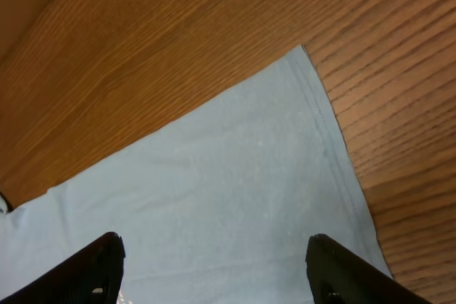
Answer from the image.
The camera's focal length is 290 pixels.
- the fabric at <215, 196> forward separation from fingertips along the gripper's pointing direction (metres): 0.148
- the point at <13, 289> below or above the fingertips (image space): below
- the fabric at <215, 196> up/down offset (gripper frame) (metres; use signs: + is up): -0.082
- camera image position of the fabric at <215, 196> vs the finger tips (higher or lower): higher
